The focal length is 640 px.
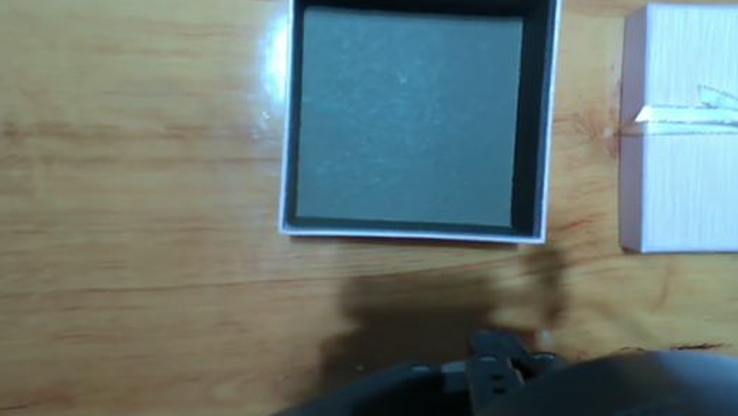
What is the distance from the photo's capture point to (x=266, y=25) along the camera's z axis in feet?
1.344

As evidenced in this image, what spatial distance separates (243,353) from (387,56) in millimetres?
214

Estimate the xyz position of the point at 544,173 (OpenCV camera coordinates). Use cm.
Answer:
(9.5, -1.9, 34.8)

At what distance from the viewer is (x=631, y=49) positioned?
1.334 ft

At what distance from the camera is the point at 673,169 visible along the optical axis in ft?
1.283

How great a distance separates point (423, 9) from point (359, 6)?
0.134ft

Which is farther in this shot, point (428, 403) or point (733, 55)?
point (733, 55)

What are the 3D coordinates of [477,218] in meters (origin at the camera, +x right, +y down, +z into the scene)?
(0.071, 0.007, 0.422)

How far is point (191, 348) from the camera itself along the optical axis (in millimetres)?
422

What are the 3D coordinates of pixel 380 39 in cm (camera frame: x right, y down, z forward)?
(0.7, -10.8, 41.1)

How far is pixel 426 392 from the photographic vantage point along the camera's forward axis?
13.1 cm

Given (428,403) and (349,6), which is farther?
(349,6)

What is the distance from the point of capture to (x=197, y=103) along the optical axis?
412mm

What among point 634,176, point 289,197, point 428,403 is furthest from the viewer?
point 634,176

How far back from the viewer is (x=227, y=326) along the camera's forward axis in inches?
16.61

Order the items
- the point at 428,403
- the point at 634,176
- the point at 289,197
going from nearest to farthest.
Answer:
the point at 428,403 < the point at 289,197 < the point at 634,176

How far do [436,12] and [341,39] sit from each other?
0.062m

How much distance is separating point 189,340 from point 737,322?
0.364m

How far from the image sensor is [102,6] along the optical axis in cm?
40.5

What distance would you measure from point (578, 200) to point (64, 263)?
0.334 metres

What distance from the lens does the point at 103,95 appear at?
40.9cm

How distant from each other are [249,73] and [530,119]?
0.586 feet

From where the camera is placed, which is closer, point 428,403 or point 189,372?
point 428,403
